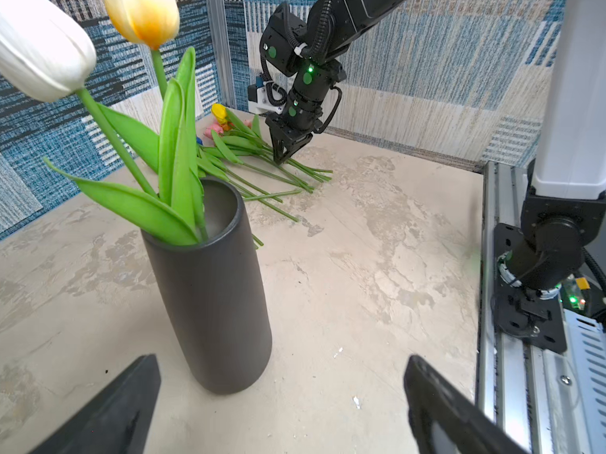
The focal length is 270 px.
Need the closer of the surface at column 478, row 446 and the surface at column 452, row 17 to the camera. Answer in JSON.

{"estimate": "surface at column 478, row 446"}

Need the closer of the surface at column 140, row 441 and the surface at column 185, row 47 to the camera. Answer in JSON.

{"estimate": "surface at column 140, row 441"}

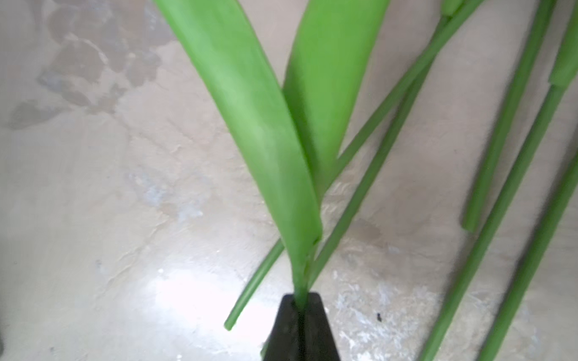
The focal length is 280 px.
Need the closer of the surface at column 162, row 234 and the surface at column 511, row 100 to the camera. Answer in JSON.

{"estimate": "surface at column 511, row 100"}

